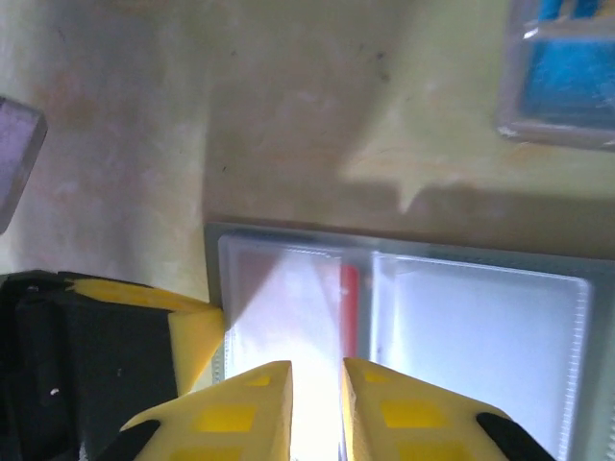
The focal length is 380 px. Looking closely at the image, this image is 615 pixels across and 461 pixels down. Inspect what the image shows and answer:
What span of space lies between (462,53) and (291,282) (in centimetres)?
9.7

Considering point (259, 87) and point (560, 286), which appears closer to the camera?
point (560, 286)

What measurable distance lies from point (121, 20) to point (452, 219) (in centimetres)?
18.1

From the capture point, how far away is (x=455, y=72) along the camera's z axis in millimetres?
114

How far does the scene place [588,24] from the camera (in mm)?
77

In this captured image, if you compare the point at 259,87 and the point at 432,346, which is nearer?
the point at 432,346

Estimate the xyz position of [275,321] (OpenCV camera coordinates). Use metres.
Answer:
(-0.014, 0.037, 0.155)

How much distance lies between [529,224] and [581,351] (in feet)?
0.125

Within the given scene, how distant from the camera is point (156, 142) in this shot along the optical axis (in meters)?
0.185

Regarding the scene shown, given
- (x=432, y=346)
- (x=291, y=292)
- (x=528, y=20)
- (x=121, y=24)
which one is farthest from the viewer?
(x=121, y=24)

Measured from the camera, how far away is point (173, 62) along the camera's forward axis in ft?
0.558

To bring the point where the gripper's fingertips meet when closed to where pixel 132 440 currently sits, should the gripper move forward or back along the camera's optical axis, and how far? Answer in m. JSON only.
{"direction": "back", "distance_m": 0.035}

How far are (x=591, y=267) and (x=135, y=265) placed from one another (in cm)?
20.9

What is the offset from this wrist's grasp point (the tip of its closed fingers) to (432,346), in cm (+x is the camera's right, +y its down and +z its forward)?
(3.9, 0.2, 3.1)

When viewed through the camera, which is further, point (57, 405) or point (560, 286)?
point (57, 405)

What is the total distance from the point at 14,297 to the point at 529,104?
17.5cm

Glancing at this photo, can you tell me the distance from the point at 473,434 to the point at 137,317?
4.45 inches

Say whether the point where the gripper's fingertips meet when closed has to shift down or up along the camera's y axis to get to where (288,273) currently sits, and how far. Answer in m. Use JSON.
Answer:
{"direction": "up", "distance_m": 0.020}

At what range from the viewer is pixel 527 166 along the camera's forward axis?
0.359ft

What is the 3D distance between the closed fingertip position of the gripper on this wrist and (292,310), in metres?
0.057

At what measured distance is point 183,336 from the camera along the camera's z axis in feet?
0.463

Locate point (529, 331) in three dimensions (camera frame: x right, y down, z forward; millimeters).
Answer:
(65, 30, 109)

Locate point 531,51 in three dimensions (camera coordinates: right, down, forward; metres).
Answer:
(0.051, -0.042, 0.086)

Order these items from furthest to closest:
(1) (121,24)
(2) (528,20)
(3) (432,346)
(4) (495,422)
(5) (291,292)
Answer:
(1) (121,24) → (5) (291,292) → (3) (432,346) → (2) (528,20) → (4) (495,422)

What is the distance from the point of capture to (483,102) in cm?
11.2

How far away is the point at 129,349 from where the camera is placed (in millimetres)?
131

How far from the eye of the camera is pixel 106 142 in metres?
0.204
